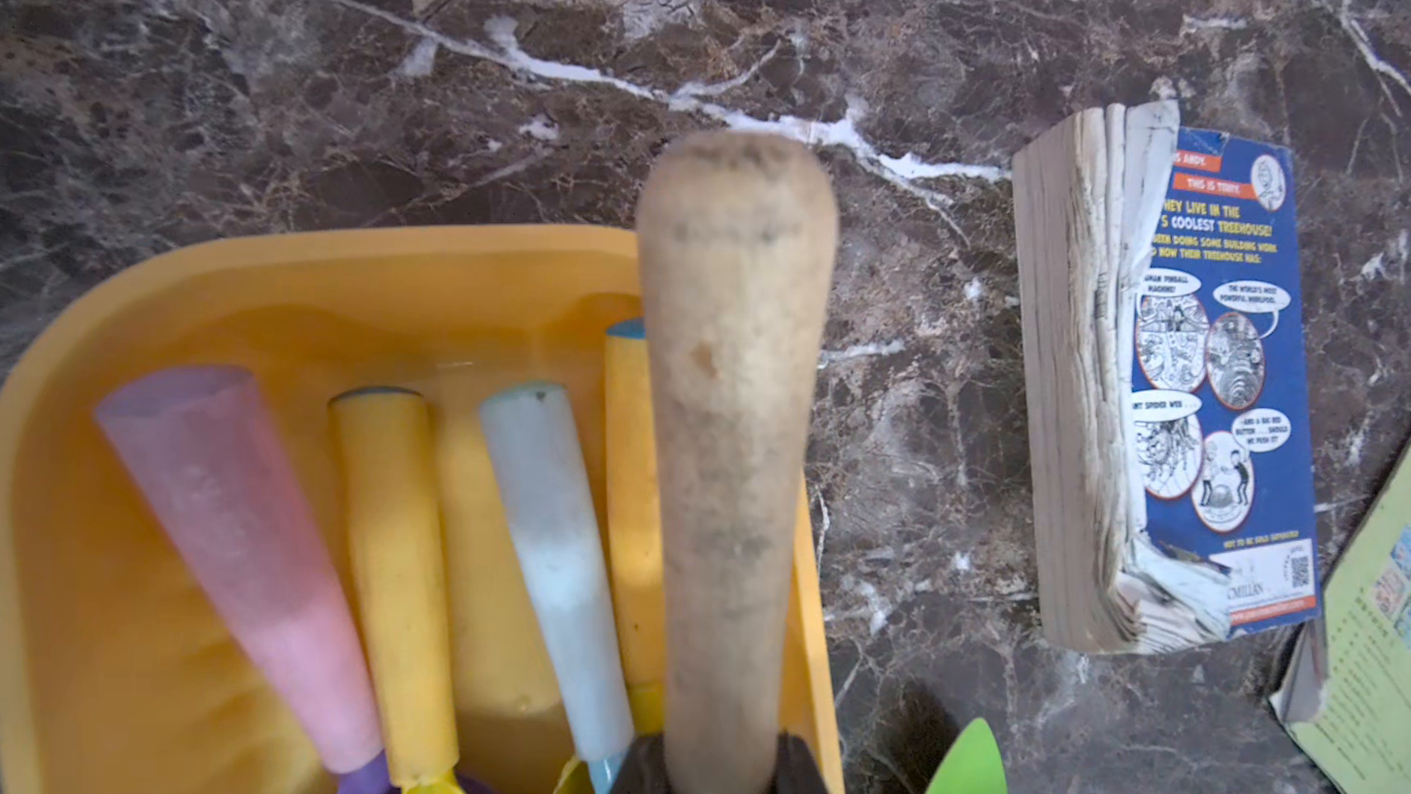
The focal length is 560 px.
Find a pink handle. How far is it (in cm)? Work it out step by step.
Location: (237, 541)
Edges: (158, 372), (380, 734)
Size in the image = √((380 - 158)² + (734 - 372)²) = 425 px
True size ≈ 9.8 cm
Depth = focal length · true size / size in the image = 560 · 9.8 / 425 = 12.9 cm
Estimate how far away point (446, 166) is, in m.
0.18
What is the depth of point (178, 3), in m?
0.16
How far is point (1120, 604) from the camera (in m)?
0.20
